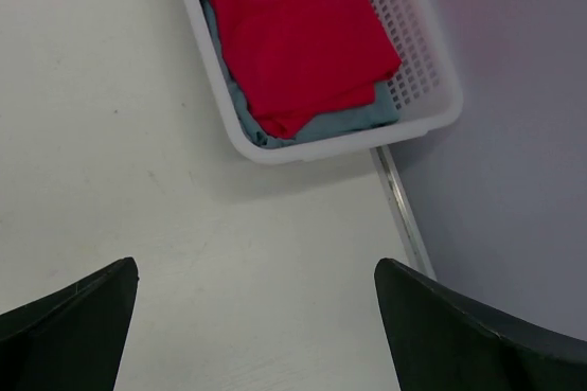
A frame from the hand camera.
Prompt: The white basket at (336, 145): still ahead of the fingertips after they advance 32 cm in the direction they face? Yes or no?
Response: no

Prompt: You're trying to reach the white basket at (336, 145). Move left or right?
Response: right

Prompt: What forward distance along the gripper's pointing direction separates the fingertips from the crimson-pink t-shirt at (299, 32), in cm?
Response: 39.1 cm

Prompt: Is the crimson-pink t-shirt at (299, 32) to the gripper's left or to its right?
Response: right

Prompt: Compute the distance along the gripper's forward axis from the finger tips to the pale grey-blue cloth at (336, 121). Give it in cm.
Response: 32.2 cm

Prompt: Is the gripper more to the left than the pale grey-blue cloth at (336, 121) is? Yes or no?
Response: yes

